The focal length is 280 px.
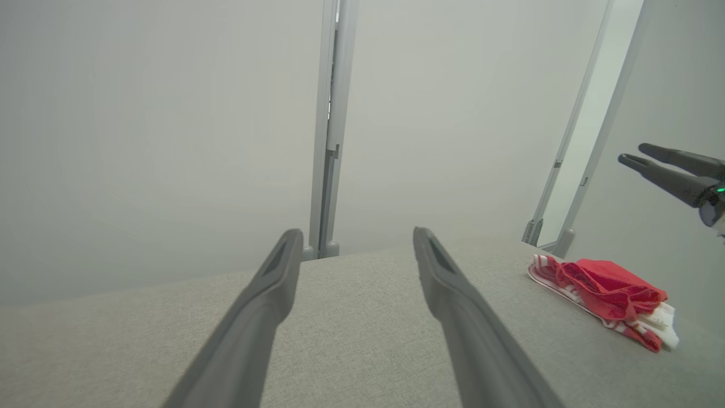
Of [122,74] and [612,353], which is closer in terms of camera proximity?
[612,353]

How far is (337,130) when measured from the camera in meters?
0.638

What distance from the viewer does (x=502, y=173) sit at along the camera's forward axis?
0.969 metres

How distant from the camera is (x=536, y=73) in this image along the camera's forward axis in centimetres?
86.2

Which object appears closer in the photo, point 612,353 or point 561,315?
point 612,353

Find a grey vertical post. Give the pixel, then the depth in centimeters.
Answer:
(332,125), 62.9 centimeters

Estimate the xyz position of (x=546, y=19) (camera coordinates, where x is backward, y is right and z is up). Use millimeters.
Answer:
(-799, 551, 594)

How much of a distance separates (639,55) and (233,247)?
4.386 ft

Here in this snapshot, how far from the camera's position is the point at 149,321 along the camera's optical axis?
265 millimetres

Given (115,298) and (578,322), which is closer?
(115,298)

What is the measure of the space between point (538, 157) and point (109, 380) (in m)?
1.240

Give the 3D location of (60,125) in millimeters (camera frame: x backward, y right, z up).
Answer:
(-399, -461, 141)

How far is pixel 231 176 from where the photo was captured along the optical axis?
555mm

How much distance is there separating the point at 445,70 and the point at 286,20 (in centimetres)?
40.8

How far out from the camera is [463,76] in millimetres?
741

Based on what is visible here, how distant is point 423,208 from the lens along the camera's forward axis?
0.856 meters

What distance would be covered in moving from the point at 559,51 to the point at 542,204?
1.875 ft

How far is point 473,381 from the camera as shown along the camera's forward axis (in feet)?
0.200
